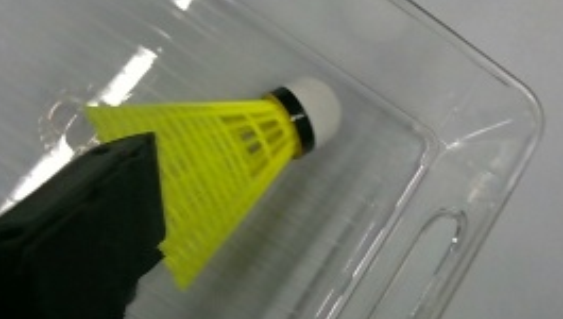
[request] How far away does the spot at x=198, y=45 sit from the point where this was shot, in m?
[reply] 0.185 m
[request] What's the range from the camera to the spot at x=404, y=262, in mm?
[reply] 184 mm
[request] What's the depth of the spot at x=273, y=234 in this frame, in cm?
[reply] 18.1 cm
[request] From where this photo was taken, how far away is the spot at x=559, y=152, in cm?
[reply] 19.0 cm
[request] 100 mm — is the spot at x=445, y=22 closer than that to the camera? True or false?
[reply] False
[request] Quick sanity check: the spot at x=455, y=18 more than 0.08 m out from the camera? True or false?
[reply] True
